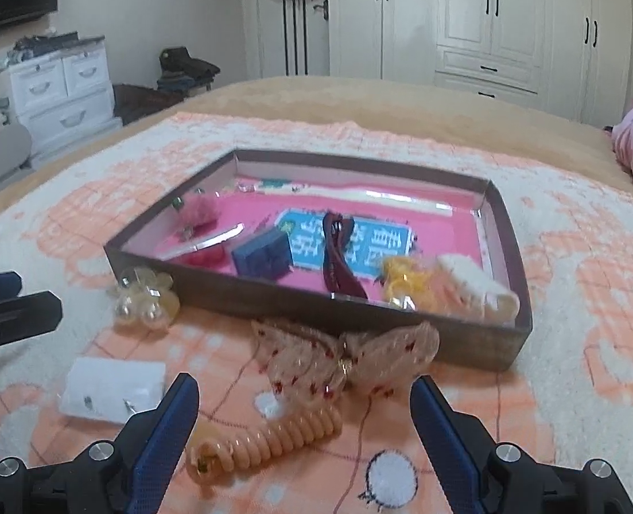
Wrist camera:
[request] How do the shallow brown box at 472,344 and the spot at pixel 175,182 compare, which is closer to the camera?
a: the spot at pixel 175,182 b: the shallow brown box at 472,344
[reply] b
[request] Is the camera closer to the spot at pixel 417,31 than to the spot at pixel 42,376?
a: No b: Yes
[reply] a
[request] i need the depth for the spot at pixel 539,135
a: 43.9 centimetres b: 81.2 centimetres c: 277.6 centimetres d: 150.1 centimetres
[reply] b
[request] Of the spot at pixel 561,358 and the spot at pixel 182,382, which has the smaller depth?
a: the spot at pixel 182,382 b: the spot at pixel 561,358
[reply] a
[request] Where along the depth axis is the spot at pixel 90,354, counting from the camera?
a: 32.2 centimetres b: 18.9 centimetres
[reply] b
